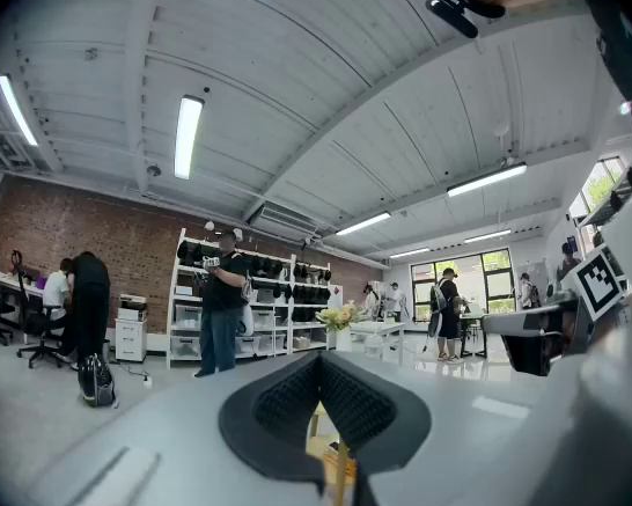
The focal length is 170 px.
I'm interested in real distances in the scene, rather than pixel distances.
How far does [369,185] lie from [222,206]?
2.90 meters

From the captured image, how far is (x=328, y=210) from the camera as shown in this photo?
141.00 inches

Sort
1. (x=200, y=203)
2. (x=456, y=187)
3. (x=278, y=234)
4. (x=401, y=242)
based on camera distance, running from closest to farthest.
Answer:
(x=456, y=187) < (x=200, y=203) < (x=278, y=234) < (x=401, y=242)

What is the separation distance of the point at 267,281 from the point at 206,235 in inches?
59.92

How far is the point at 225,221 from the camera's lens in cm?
326.5

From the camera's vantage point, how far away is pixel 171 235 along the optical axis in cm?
262.8

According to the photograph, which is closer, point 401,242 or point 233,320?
point 233,320

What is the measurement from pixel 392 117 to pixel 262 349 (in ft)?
12.29

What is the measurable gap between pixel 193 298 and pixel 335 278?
370.1 centimetres

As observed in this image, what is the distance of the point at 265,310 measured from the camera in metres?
2.76

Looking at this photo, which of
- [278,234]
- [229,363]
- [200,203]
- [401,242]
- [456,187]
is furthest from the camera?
[401,242]

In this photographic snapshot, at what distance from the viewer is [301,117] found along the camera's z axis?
169.4cm

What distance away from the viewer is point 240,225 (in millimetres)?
3446

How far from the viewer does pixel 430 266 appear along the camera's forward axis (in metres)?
5.46

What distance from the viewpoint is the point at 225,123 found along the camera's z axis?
167.6 cm

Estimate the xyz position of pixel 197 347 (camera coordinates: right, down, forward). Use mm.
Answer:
(-1732, 1347, 2031)

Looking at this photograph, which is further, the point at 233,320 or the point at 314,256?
the point at 314,256

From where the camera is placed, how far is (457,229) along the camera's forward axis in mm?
3748

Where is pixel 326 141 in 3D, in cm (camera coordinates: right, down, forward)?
(11.7, -123.6, 177.0)

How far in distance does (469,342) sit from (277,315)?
4.71m

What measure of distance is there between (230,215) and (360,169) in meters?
2.68

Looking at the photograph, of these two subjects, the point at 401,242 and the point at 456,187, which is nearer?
the point at 456,187

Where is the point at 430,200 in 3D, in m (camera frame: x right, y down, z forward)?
(1.968, -0.935, 2.663)
